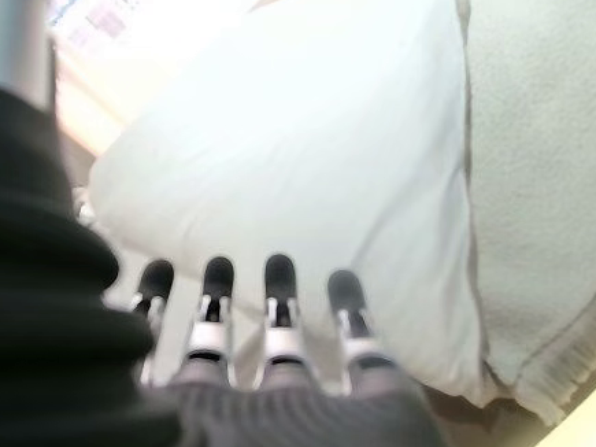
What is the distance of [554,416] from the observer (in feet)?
1.56

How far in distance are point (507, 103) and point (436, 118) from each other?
8.1cm

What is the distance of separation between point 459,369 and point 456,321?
44mm

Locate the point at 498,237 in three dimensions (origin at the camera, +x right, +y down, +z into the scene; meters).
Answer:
(0.198, 0.016, 0.456)

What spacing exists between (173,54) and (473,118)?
2.79 m

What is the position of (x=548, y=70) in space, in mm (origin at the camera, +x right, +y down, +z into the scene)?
(269, -166, 506)

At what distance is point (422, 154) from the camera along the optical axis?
47.8cm

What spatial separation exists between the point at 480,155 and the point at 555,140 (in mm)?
72

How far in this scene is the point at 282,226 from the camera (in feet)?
1.68

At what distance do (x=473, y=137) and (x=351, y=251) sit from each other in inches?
7.26

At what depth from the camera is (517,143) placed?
490 millimetres

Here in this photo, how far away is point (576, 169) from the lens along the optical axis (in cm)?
46.6

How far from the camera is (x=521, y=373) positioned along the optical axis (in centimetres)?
42.8

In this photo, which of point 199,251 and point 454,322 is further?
point 199,251

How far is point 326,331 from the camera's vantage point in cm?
45.6

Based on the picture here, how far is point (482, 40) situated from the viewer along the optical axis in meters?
0.54

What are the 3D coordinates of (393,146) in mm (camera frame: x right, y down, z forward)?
(106, -87, 494)

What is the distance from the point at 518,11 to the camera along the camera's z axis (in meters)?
0.54

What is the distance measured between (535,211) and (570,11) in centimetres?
23.9
